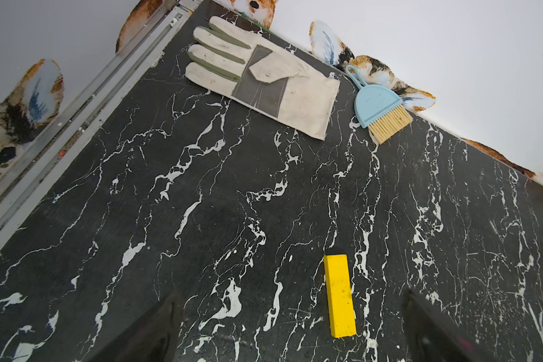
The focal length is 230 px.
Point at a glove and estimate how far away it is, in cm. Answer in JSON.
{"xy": [241, 66], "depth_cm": 37.2}
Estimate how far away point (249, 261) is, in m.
0.288
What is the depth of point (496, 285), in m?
0.387
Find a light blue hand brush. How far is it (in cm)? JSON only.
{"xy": [380, 111], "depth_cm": 42.9}
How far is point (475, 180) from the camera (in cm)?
45.4
